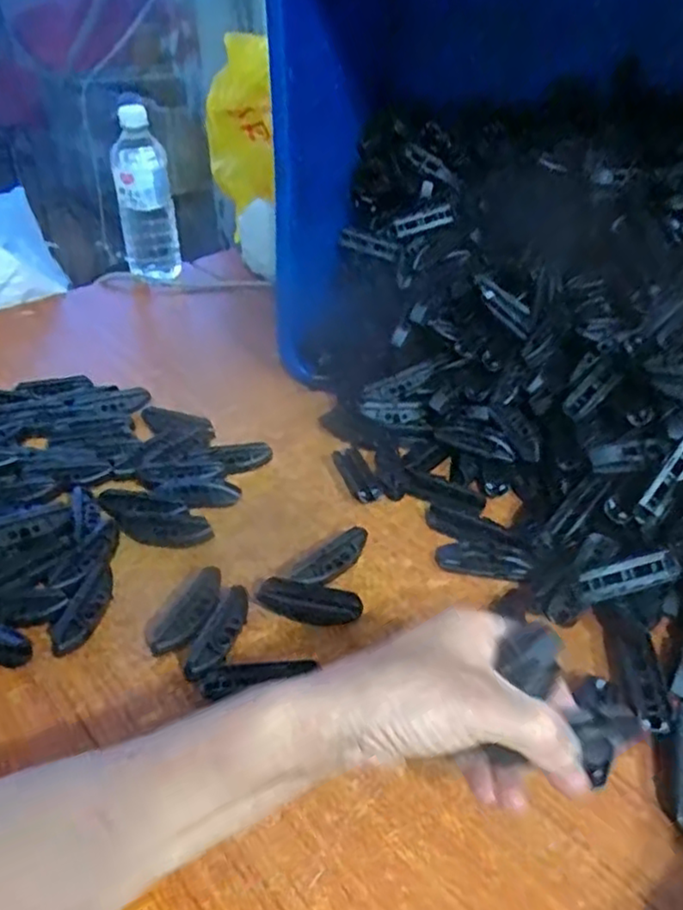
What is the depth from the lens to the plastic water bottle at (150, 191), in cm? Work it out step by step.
Edge pixels: (129, 103), (157, 281)
Actual size across the view ≈ 23.2 cm
Size in pixels = √((157 - 129)² + (281 - 103)²) = 180 px
Focal length ≈ 680 px
Distance = focal length · actual size / size in pixels = 680 · 23.2 / 180 = 87.6 cm
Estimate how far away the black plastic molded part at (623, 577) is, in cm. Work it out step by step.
Edge pixels: (580, 591), (678, 563)
Actual size across the view ≈ 6.8 cm
Size in pixels = √((678 - 580)² + (591 - 563)²) = 102 px
Distance = focal length · actual size / size in pixels = 680 · 6.8 / 102 = 45.3 cm
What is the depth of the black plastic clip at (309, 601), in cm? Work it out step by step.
Edge pixels: (255, 593), (361, 613)
Actual size across the view ≈ 7.4 cm
Size in pixels = √((361 - 255)² + (613 - 593)²) = 108 px
Distance = focal length · actual size / size in pixels = 680 · 7.4 / 108 = 46.6 cm
